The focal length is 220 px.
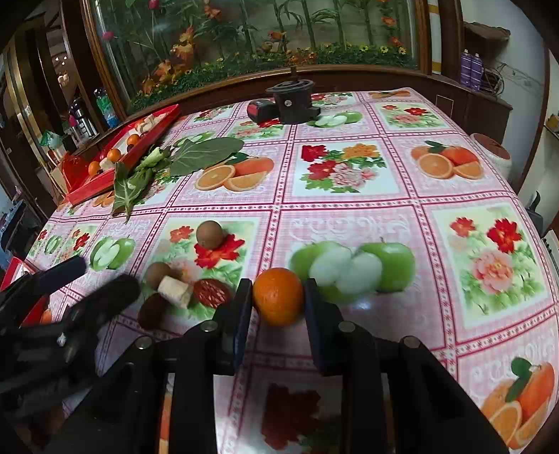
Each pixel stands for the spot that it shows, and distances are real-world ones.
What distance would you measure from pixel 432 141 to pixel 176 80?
1.261 m

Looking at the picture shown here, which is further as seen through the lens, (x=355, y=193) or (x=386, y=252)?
(x=355, y=193)

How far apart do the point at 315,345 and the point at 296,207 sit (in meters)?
0.125

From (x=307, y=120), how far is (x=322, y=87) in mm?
779

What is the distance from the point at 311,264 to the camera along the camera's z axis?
146mm

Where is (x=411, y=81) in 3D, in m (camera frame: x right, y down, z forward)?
(0.656, -0.722, 0.759)

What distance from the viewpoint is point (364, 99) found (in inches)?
13.18

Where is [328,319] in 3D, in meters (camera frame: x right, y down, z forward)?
(0.021, 0.039, 0.085)

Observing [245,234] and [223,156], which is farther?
[223,156]

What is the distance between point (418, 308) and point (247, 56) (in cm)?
121.9

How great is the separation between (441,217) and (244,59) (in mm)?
1169

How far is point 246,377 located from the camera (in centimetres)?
10.2

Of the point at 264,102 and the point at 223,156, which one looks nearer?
the point at 223,156

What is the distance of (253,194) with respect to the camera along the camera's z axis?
0.673 ft

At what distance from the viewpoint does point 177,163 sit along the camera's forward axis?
274 millimetres

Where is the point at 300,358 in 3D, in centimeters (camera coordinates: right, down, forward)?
(1.2, 7.3, 10.5)

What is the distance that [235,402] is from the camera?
92mm

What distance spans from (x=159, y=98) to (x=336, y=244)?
134.3 centimetres

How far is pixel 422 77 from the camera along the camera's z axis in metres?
0.721

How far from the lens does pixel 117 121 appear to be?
1004 mm

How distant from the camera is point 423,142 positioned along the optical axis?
0.208 metres

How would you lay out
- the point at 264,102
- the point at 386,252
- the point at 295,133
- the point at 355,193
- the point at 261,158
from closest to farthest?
1. the point at 386,252
2. the point at 355,193
3. the point at 261,158
4. the point at 295,133
5. the point at 264,102

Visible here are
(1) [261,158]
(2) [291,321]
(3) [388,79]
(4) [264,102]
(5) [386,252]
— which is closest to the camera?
(2) [291,321]
